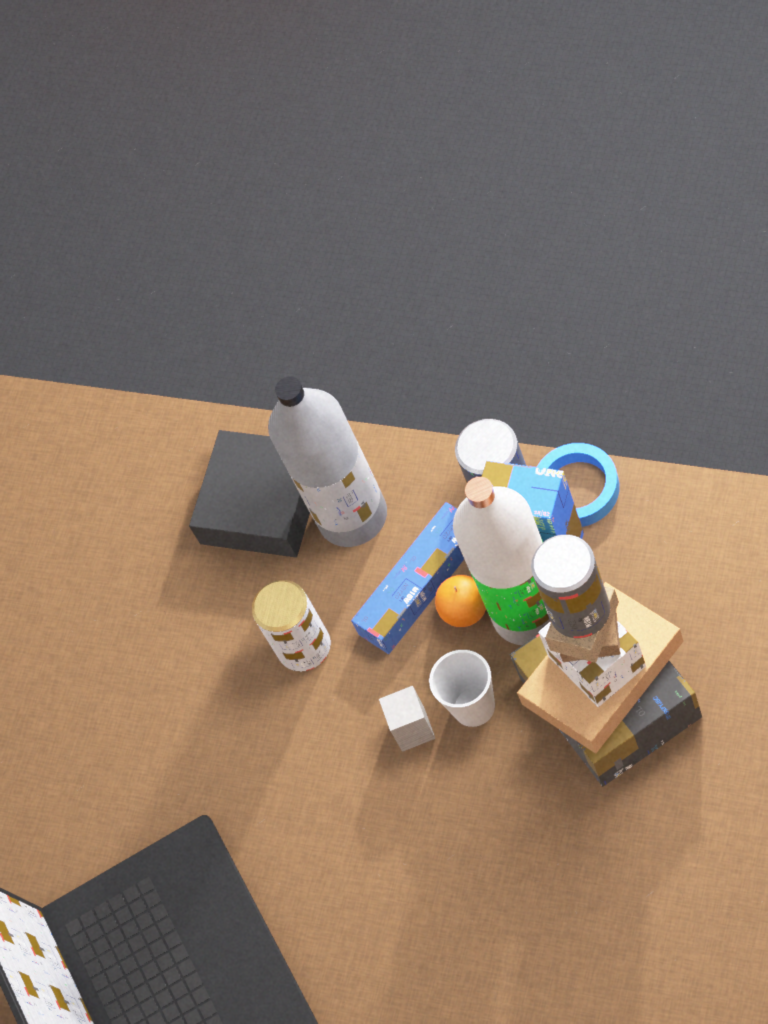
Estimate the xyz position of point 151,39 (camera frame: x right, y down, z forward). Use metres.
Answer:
(-0.426, -0.866, 4.745)

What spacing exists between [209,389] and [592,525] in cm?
141.3

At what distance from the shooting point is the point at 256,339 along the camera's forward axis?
4.39 metres

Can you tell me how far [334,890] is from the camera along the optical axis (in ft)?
9.64

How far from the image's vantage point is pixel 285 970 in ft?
9.49

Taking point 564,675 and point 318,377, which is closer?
point 564,675

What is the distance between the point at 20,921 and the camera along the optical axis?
9.514 ft

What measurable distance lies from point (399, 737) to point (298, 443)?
35.6cm

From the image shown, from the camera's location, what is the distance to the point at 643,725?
9.413ft

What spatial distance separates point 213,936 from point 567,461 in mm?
707

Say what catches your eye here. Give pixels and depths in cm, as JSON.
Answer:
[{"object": "bottle", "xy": [502, 557], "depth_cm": 282.5}, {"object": "block", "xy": [407, 718], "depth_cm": 294.5}]

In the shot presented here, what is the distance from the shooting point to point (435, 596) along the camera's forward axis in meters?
3.08

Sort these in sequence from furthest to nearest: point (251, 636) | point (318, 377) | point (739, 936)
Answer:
point (318, 377)
point (251, 636)
point (739, 936)

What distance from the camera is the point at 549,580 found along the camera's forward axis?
2.66 meters

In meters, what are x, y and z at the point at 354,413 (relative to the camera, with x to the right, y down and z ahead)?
(-0.049, -0.163, 4.278)

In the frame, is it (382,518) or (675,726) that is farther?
(382,518)

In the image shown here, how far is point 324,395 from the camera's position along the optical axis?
9.668 ft

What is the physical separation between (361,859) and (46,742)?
428 millimetres
